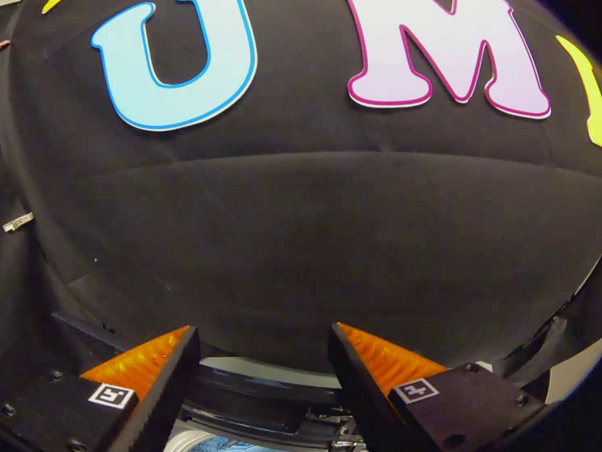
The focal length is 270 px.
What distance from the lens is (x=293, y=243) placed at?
17.74 inches

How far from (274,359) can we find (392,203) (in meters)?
0.622

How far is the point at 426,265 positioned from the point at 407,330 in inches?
8.82

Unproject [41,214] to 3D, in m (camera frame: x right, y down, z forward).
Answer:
(-0.735, -0.038, 0.490)

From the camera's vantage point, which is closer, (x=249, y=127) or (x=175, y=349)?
(x=175, y=349)

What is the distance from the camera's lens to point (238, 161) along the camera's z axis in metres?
0.385

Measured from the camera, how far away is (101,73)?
11.93 inches

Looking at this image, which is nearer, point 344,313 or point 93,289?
point 344,313

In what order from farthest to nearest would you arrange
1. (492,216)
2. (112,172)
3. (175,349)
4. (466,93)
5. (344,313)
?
(344,313)
(112,172)
(492,216)
(466,93)
(175,349)

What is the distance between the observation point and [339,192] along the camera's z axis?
0.391 meters

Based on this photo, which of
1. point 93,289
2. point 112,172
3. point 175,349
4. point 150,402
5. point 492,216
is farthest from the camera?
point 93,289

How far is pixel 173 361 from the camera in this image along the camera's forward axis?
97 mm

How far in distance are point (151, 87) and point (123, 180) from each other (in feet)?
0.709

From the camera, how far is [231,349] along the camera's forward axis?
0.702 meters

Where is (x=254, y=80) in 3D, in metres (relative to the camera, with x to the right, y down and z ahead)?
(-0.057, -0.233, 0.314)

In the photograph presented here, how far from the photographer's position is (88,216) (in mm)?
494

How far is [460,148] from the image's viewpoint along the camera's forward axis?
1.052ft

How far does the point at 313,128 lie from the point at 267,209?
0.536ft

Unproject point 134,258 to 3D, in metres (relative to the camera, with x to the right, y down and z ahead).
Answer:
(-0.394, 0.093, 0.542)

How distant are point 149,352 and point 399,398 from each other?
0.366ft

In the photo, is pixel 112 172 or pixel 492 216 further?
pixel 112 172

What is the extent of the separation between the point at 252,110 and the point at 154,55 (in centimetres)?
20.7

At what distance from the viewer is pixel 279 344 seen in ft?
2.084
